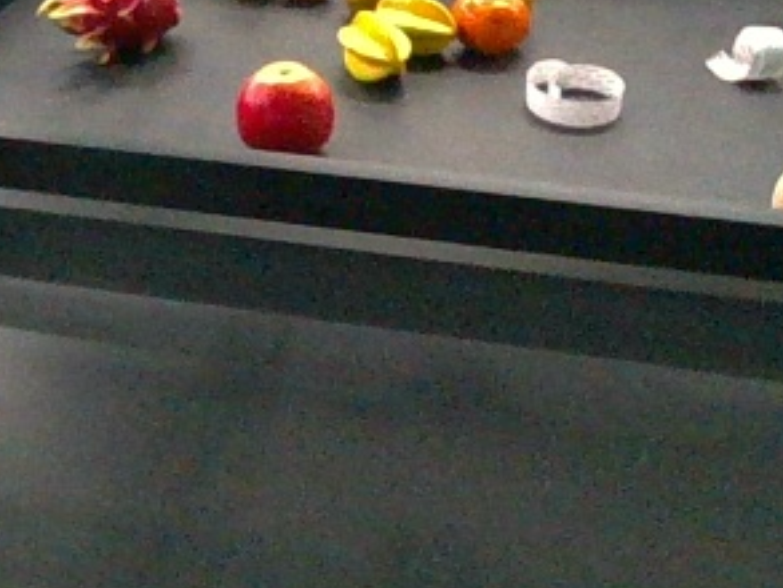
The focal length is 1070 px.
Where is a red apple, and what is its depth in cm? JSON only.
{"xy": [287, 105], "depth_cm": 99.6}
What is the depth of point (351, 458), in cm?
69.1
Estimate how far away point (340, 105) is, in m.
1.117
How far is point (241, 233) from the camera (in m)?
0.797
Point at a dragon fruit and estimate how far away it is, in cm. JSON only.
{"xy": [113, 6], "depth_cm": 117.8}
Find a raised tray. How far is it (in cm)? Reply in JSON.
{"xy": [653, 172], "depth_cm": 98.6}
